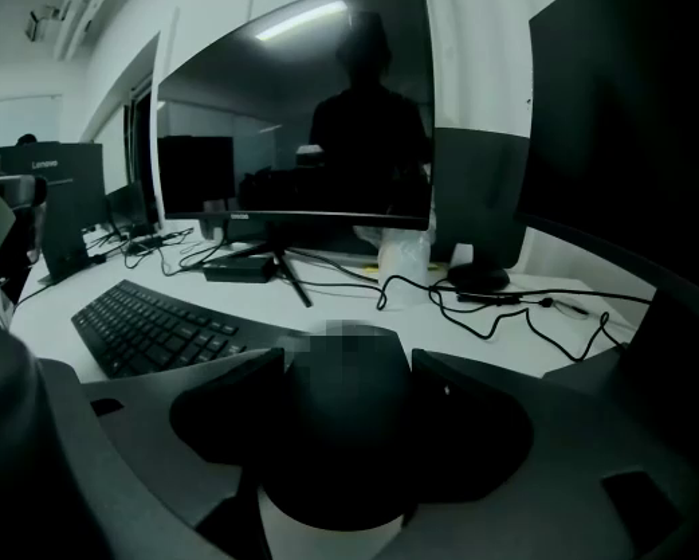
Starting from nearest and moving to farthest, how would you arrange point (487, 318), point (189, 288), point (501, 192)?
point (487, 318), point (501, 192), point (189, 288)

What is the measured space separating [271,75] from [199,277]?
379mm

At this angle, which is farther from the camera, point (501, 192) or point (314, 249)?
point (314, 249)

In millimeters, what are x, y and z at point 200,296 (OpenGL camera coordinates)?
(-244, -32, -290)

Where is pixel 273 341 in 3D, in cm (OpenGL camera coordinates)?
(-7.2, -6.0, -18.4)

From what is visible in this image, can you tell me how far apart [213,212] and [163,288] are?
0.585 ft

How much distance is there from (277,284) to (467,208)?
0.35 meters

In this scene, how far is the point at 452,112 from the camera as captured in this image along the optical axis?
0.28 metres

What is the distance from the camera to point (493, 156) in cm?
25.1

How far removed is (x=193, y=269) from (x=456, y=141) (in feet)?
1.85

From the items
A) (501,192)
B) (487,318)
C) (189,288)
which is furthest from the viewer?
(189,288)

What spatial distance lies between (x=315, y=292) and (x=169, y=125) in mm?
507

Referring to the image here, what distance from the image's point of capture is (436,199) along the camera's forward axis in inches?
12.41

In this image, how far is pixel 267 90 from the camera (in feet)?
0.69

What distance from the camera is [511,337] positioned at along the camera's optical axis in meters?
0.21

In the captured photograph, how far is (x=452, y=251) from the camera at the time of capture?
35.1 centimetres

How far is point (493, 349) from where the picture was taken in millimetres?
199

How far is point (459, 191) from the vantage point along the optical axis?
29.6 cm

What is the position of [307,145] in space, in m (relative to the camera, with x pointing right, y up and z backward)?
(-0.056, 0.182, -0.236)

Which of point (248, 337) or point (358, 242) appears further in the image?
point (358, 242)

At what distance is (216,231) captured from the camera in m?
0.49

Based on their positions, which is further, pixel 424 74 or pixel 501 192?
pixel 501 192

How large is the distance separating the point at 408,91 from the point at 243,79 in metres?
0.26
